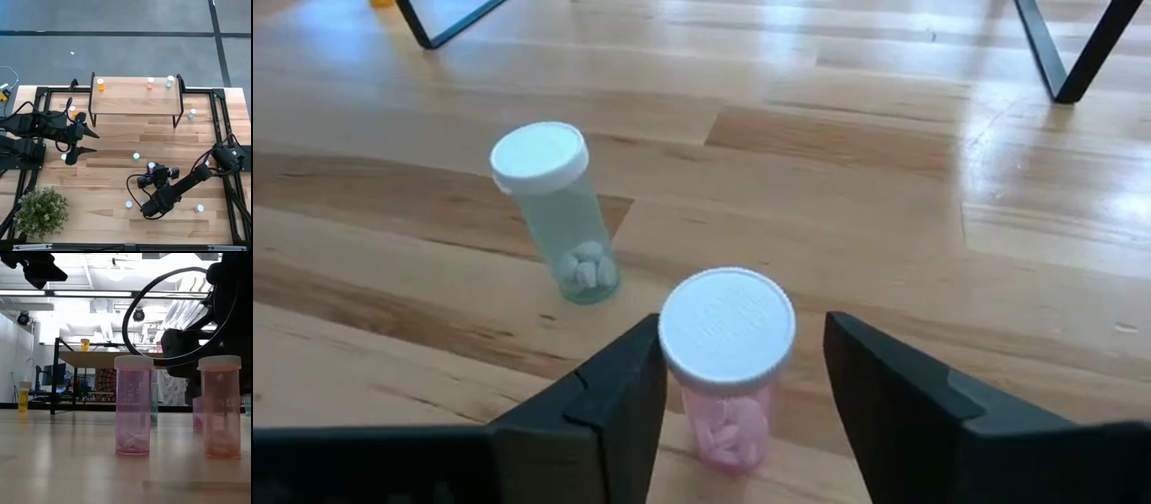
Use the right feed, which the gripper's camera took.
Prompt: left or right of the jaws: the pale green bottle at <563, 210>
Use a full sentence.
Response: To grasp the pale green bottle at <563, 210>, the jaws have to slide left.

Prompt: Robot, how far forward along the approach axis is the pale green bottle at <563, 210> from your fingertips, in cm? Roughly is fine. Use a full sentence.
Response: Ignoring sideways offset, the pale green bottle at <563, 210> is ahead of the fingertips along the gripper's axis by 3 centimetres.

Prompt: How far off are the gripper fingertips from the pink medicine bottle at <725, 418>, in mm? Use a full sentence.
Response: The pink medicine bottle at <725, 418> lies roughly 22 millimetres from the fingertips.

